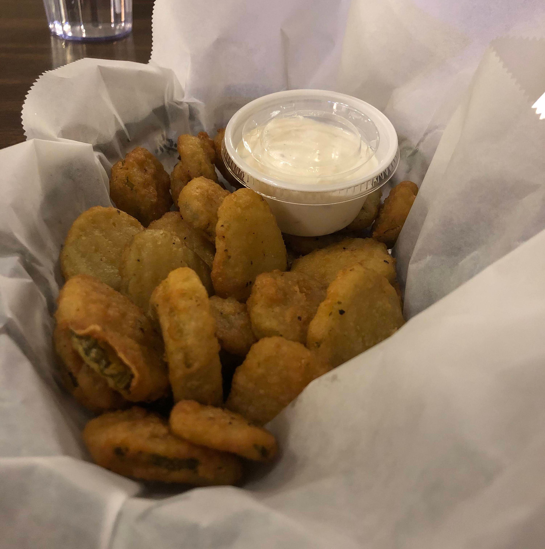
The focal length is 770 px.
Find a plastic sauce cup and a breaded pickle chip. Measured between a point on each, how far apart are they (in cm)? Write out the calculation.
Plastic sauce cup: pixel (310, 155), depth ≈ 29.8 cm
Breaded pickle chip: pixel (155, 451), depth ≈ 20.6 cm
Gap across the image ≈ 10.5 cm
Depth gap = 29.8 - 20.6 = 9.2 cm
Distance = √(gap across the image² + depth gap²) = √(10.5² + 9.2²) = 14.0 cm
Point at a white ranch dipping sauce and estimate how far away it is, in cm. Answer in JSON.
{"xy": [306, 151], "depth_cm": 30.0}
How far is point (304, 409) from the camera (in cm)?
21.9
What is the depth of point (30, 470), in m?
0.199
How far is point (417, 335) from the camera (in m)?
0.211
